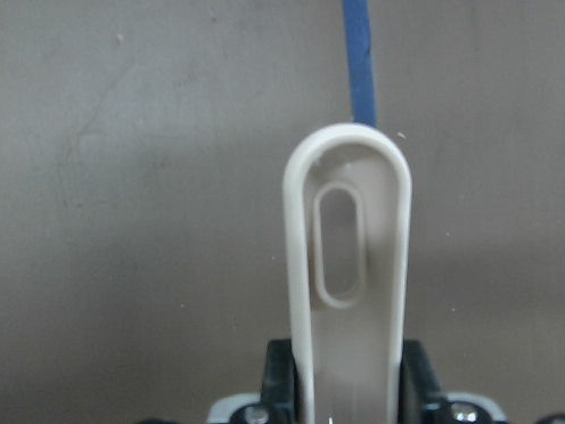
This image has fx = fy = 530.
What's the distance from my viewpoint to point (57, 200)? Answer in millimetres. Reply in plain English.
I'd estimate 228 millimeters.

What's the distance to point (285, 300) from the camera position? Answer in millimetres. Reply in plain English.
About 231 millimeters.

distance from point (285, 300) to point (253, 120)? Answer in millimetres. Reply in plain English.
The distance is about 78 millimeters.

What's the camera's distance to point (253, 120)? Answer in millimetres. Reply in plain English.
Point (253, 120) sits about 226 millimeters away.

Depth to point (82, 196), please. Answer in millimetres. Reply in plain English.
About 228 millimeters.

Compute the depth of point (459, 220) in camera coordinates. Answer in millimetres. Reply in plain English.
Roughly 229 millimeters from the viewpoint.

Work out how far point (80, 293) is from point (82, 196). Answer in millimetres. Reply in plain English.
41 millimeters or so.

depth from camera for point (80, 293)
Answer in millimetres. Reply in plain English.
231 millimeters or so.

